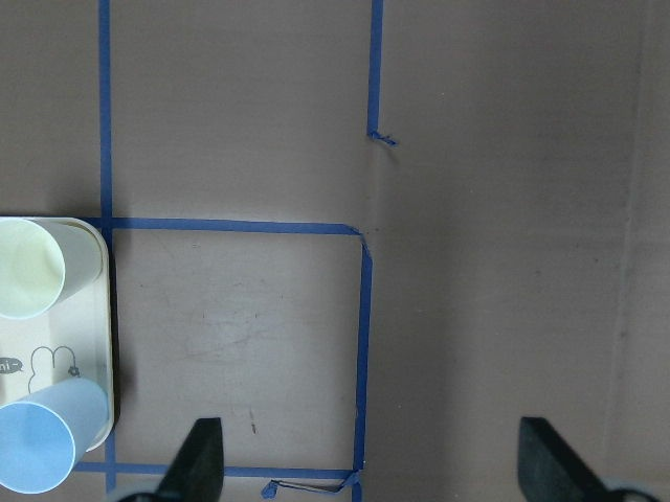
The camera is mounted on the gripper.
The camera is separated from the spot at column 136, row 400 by 0.464 meters.
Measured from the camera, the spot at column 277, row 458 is 0.469 meters away.
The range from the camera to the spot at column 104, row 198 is 0.443 meters.
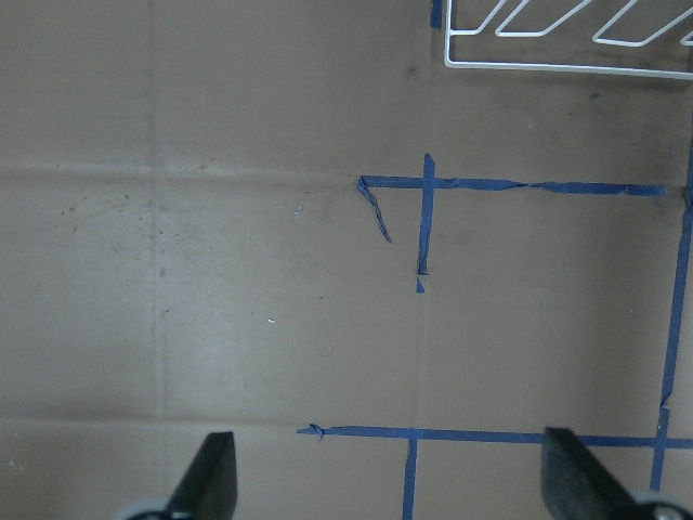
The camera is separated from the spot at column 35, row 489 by 0.504 meters.
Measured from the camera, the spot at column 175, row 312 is 0.478 meters away.
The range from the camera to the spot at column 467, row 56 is 0.445 meters.
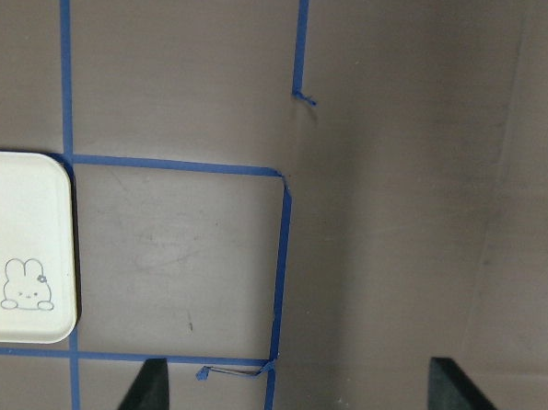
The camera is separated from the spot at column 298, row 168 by 0.475 meters.
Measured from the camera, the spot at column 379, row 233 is 0.496 meters away.
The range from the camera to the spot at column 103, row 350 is 0.506 meters.
